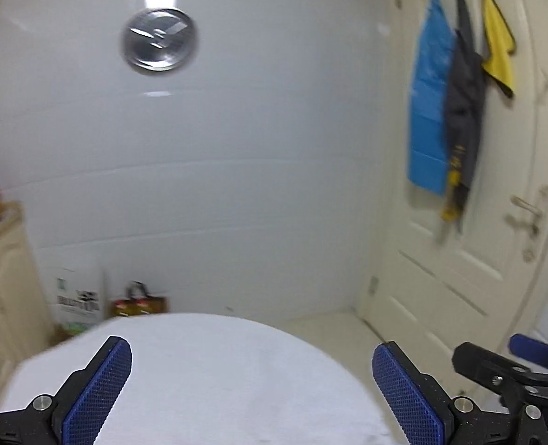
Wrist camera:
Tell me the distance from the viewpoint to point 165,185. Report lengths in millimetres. 1109mm.
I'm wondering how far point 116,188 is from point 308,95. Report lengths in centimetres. 86.2cm.
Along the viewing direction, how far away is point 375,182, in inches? 48.5in.
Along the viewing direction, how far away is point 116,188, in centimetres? 105.8cm.
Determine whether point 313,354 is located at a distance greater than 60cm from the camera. No.
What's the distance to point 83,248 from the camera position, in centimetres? 106.5cm.
